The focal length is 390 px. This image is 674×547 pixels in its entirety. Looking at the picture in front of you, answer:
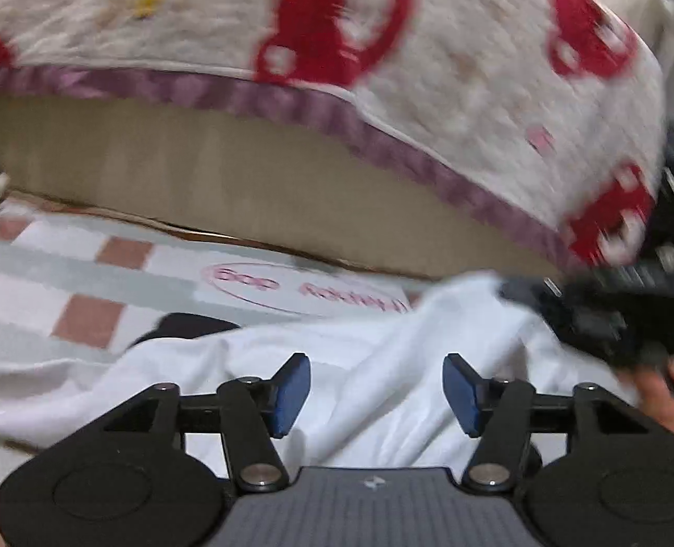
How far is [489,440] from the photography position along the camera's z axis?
68 millimetres

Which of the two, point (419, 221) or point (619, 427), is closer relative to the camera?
point (619, 427)

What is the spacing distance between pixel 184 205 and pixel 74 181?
192mm

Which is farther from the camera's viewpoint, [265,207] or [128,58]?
[265,207]

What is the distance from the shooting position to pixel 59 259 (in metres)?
0.394

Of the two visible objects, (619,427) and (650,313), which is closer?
(619,427)

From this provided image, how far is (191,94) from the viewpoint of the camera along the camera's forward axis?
1.419 feet

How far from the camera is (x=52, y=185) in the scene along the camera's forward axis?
47.7 cm

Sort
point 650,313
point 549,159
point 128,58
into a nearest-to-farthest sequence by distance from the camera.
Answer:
1. point 650,313
2. point 128,58
3. point 549,159

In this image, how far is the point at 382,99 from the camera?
45.9cm

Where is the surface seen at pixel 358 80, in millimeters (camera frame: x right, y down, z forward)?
(22, -236, 434)

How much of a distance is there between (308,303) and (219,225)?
18.3 centimetres

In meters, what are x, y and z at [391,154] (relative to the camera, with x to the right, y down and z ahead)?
(0.070, -0.158, 0.497)

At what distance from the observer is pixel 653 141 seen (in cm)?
49.7

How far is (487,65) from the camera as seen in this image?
444mm

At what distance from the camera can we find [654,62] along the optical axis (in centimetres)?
44.1

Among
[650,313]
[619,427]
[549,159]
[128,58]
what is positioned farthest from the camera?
[549,159]

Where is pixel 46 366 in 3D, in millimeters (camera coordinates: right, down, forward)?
(-258, 80, 264)

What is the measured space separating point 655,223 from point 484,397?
2.611 ft

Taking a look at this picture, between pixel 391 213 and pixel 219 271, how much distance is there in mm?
256

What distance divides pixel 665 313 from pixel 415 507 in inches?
8.36

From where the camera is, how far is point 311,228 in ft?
1.844

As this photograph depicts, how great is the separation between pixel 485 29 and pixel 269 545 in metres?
0.563
